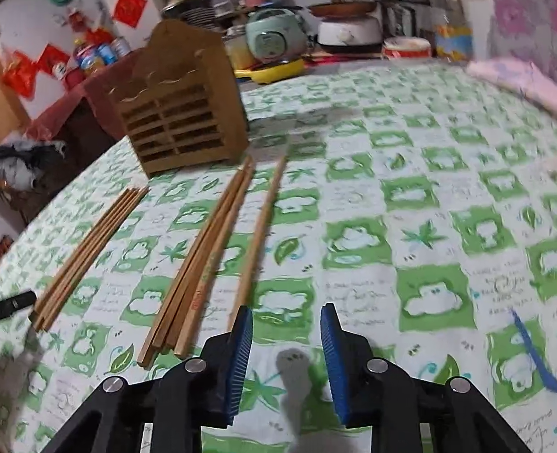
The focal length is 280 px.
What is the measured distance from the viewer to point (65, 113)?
133.1cm

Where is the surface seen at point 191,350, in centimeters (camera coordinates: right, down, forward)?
(-5.1, 7.1, 14.4)

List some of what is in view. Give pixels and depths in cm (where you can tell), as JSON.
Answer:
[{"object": "slatted wooden utensil holder", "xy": [183, 104], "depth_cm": 27.7}, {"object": "blue cord", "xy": [551, 379]}, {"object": "single chopstick", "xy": [260, 233], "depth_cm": 20.6}]

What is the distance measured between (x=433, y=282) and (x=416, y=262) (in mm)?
18

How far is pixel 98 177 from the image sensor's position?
449 millimetres

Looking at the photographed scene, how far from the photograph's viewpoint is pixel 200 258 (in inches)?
7.81

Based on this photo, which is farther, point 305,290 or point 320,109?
point 320,109

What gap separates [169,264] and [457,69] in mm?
695

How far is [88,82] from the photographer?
126.2 centimetres

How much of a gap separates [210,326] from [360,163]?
19.0 centimetres

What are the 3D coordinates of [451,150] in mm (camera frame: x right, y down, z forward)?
(172, -79, 232)

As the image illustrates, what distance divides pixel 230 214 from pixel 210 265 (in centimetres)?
5.6

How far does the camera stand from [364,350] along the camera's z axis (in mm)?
79

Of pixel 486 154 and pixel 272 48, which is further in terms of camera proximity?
pixel 272 48

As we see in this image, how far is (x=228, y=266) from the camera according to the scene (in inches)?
7.47

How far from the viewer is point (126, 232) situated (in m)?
0.263

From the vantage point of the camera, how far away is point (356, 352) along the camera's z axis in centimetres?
7.9

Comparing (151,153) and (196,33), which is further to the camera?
(151,153)
